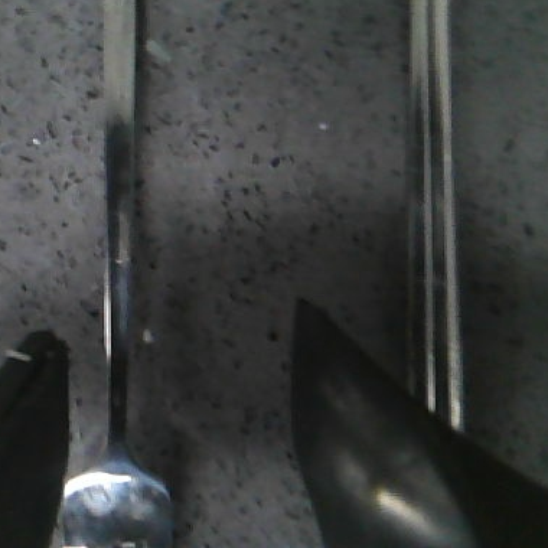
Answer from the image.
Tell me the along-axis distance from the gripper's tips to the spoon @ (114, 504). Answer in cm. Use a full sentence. The forward distance from the fingertips along the gripper's axis to the spoon @ (114, 504) is 3.1 cm.
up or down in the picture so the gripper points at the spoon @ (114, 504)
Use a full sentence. In image space, the end effector points at the spoon @ (114, 504) after moving down.
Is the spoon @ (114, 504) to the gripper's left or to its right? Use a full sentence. To grasp the spoon @ (114, 504), the jaws have to slide left.
